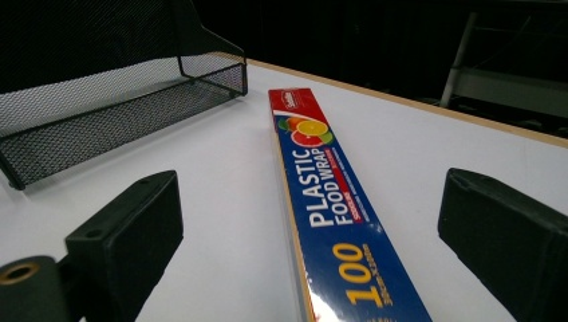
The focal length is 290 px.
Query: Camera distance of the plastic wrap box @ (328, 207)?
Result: Somewhere near 0.185 m.
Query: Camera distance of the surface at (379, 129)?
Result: Somewhere near 0.386 m.
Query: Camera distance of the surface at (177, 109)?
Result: Somewhere near 0.371 m.
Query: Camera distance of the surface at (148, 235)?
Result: Somewhere near 0.072 m.
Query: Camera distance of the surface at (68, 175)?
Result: Somewhere near 0.302 m.
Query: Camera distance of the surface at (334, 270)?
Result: Somewhere near 0.147 m.
